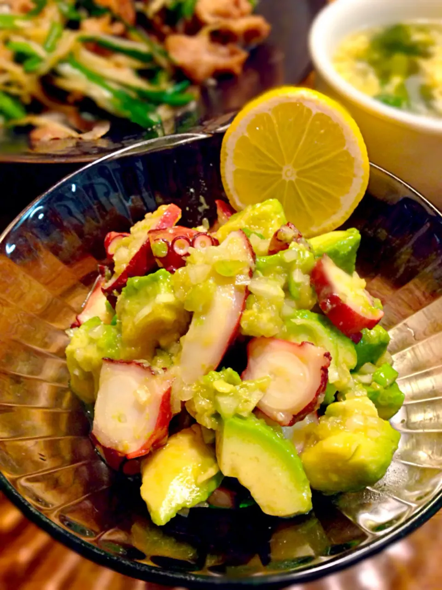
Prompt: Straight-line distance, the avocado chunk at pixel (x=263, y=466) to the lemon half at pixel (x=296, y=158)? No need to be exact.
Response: 12 centimeters.

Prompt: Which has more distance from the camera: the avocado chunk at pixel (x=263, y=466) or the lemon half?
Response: The lemon half.

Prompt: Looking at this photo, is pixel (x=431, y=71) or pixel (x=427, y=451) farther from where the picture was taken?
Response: Pixel (x=431, y=71).

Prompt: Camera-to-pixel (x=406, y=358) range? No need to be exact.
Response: 31 centimeters.

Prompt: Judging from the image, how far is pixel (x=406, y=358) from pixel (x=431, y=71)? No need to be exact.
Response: 19 centimeters.

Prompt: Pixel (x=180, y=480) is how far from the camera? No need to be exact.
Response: 26 centimeters.

